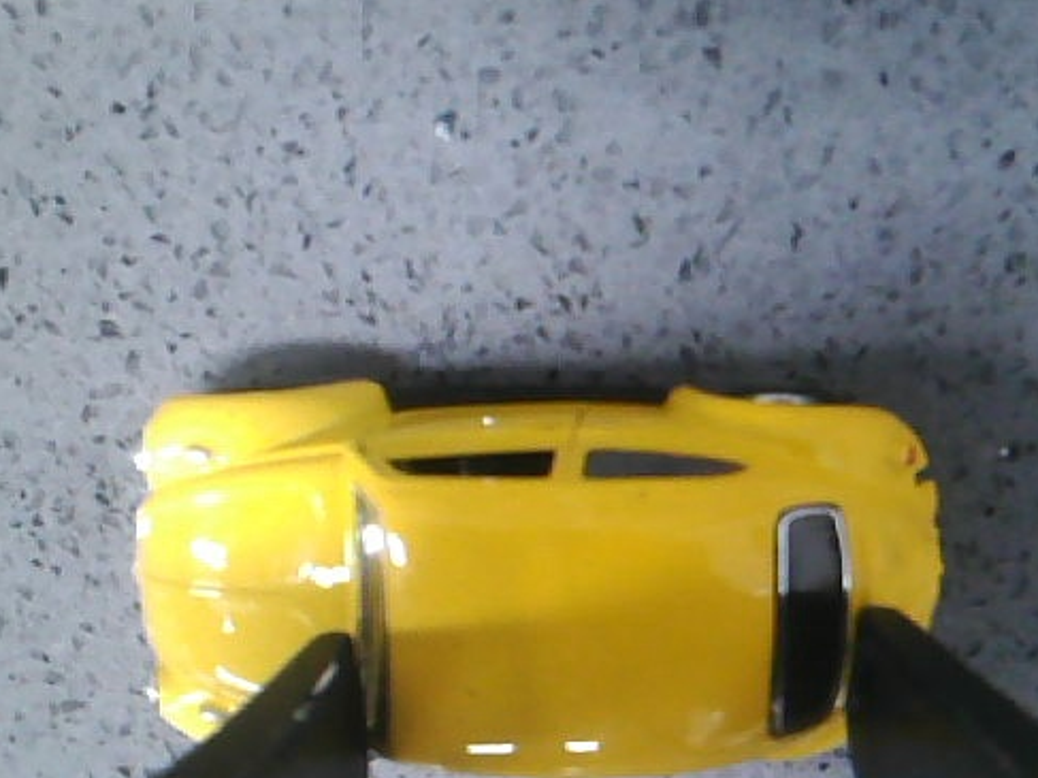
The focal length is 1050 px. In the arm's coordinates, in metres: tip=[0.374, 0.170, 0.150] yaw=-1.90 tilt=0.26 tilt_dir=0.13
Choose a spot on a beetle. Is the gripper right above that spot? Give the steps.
Beetle: at (565, 570)
Where the gripper would land: (625, 702)
Offset right in the image ≈ -0.005 m
Offset up in the image ≈ 0.016 m
Image right, in the arm's axes = (cos(yaw), sin(yaw)) = (cos(-1.90), sin(-1.90)) = (-0.323, -0.946)
Image up, in the arm's axes = (-sin(yaw), cos(yaw)) = (0.946, -0.323)
Move = offset right × image right + offset up × image up = -0.005 × (-0.323, -0.946) + 0.016 × (0.946, -0.323) = (0.017, 0.000) m
New position = tip + move = (0.374, 0.170) + (0.017, 0.000) = (0.391, 0.170) m
Distance to move = √(0.017² + 0.000²) = 0.017 m
Lined up (within 0.02 m)? 0.017 < 0.02, so yes
